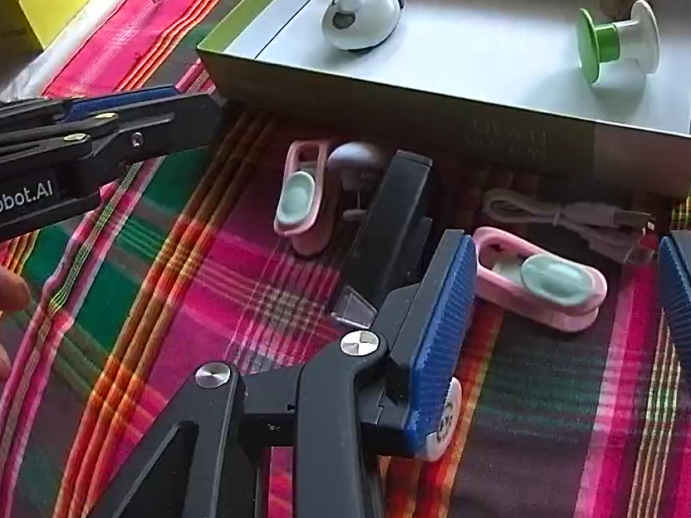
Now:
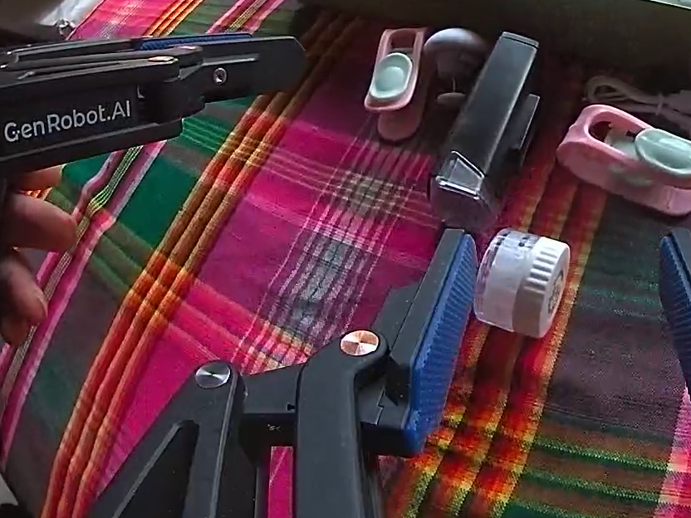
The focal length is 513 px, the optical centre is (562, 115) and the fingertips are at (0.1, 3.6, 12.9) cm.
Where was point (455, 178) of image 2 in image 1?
[349, 314]
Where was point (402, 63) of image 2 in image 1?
[305, 183]
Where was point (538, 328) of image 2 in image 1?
[436, 449]
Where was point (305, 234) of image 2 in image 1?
[233, 348]
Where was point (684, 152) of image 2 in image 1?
[572, 279]
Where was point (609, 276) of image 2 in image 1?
[504, 396]
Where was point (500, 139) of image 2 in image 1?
[392, 268]
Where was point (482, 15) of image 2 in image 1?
[384, 123]
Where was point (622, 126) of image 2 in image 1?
[512, 250]
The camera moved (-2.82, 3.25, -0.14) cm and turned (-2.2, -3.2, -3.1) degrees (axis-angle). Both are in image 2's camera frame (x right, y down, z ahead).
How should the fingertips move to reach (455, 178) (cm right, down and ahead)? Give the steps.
Match in image 1: (349, 314)
Lens distortion: too large to triangulate
Estimated depth ≈ 14.1 cm
Right of the camera = (x - centre x) × depth / focal length = (455 - 562) × 14.1 / 513 = -2.9 cm
Down from the camera = (y - centre y) × depth / focal length = (178 - 115) × 14.1 / 513 = 1.7 cm
Offset = (right, down, depth) - fingertips = (-2.9, 1.7, 14.1) - (0.1, 3.6, 12.9) = (-3.0, -1.9, 1.2) cm
Between the fingers? no
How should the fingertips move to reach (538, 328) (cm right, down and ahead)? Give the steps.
Match in image 1: (436, 449)
Lens distortion: too large to triangulate
Estimated depth ≈ 11.9 cm
Right of the camera ≈ -0.6 cm
Down from the camera ≈ 5.3 cm
Offset = (right, down, depth) - fingertips = (-0.6, 5.3, 11.9) - (0.1, 3.6, 12.9) = (-0.7, 1.7, -1.0) cm
Between the fingers? maybe
